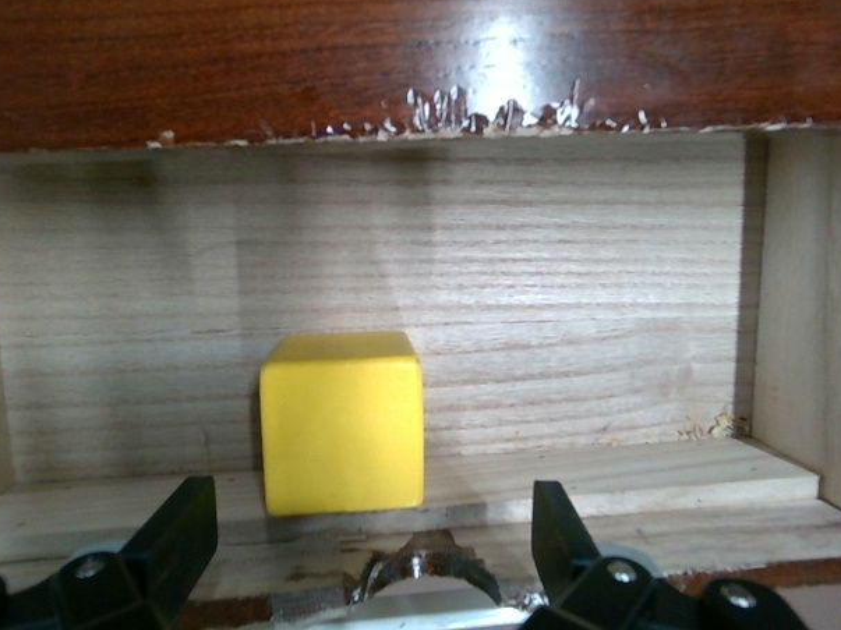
Query: What does the arm have to do, in the gripper's frame, to bring its fingertips to the yellow block, in centimeters? No need to be exact. Tell me briefly.
Result: 1 cm to the left, 3 cm up and 0 cm forward in the gripper frame.
